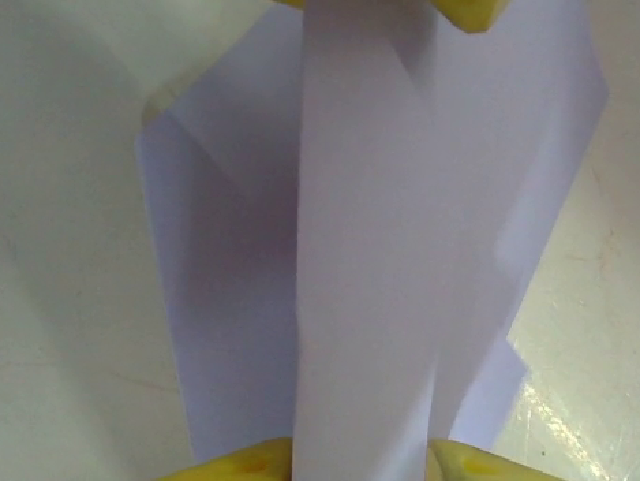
(1) Say whether the point at (x=633, y=459) is located less than 6 inches from the camera that shot this.
Solution: yes
(2) Say whether the point at (x=142, y=431) sits closer to the lens than the point at (x=38, y=119) does.
Solution: yes
(3) Camera distance of the point at (x=564, y=437)? Reply in plain English.
Solution: 4.7 inches from the camera.
(4) The point at (x=251, y=129) is how far from the point at (x=142, y=431)? Reply in plain English.
Solution: It comes to 2.9 inches.
(5) distance camera the point at (x=60, y=234)
Reply in plain English.
Solution: 4.6 inches.
(6) Estimate the distance between the camera and the point at (x=251, y=129). Reply in plain English.
Solution: About 5.4 inches.
(7) depth from camera for the point at (x=137, y=56)
Reply in plain English.
Solution: Around 5.5 inches.
